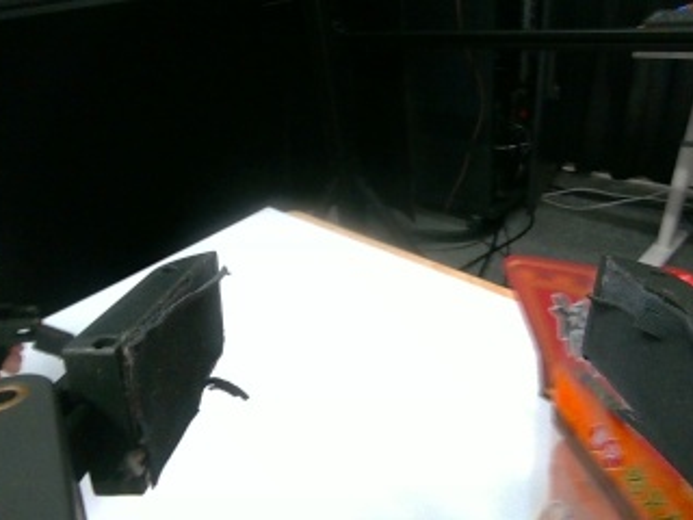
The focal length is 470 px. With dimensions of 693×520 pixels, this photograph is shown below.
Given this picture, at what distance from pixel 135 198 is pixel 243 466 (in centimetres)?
105.5

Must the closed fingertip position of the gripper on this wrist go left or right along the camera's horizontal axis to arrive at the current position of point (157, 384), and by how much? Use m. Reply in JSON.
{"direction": "left", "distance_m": 0.040}

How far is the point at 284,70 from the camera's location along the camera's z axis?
156.5 centimetres

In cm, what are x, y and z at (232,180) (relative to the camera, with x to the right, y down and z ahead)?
(-36.5, -25.5, 152.4)

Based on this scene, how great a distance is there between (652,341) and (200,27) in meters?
1.441

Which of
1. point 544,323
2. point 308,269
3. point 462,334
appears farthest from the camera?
point 308,269

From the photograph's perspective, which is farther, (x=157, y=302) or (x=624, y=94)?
(x=624, y=94)

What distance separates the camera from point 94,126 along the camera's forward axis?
3.759 ft

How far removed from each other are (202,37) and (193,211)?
1.599 feet

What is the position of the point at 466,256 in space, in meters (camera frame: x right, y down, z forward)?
(0.455, -0.012, 1.772)

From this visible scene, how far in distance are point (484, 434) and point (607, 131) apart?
2.049 metres

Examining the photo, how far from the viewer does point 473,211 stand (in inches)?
71.76

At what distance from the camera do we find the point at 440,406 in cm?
41.8

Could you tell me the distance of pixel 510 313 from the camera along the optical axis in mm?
511

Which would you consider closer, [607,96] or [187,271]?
[187,271]

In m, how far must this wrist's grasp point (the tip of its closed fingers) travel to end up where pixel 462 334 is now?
0.403

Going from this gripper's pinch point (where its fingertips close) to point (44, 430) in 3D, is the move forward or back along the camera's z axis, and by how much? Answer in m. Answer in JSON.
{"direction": "back", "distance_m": 0.057}

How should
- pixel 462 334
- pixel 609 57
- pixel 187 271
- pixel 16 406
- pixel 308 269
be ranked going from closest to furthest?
pixel 16 406
pixel 187 271
pixel 462 334
pixel 308 269
pixel 609 57

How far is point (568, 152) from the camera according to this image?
2.192m

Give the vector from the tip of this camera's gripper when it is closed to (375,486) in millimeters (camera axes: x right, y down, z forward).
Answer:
(12, 169, 251)

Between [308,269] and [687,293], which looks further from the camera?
[308,269]

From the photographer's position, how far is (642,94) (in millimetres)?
1857

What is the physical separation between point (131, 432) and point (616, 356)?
8.4cm

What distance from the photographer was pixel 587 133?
208.2cm

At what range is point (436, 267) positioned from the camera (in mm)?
606

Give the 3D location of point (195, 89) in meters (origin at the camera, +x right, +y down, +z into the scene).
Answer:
(-0.425, -0.481, 1.336)

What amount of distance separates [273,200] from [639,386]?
1.658 meters
